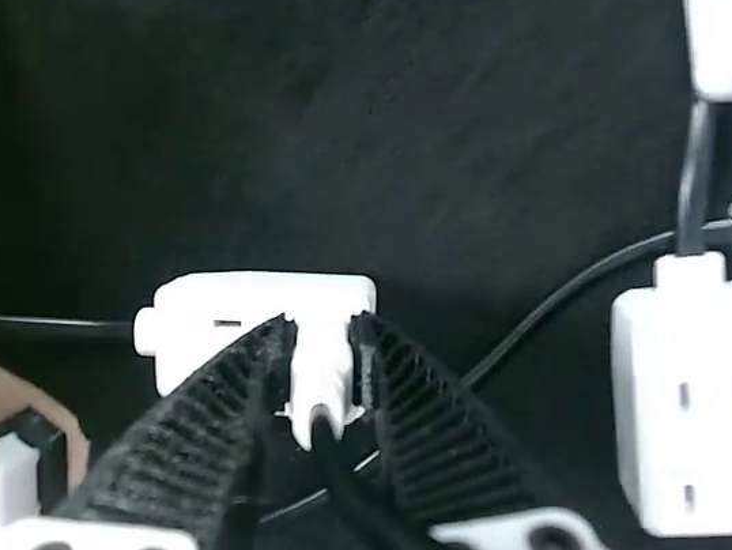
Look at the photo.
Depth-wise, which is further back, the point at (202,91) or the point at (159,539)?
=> point at (202,91)
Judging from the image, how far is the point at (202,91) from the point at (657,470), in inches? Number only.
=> 4.9
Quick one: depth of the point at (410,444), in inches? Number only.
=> 3.8
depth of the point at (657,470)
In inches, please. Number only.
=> 4.8
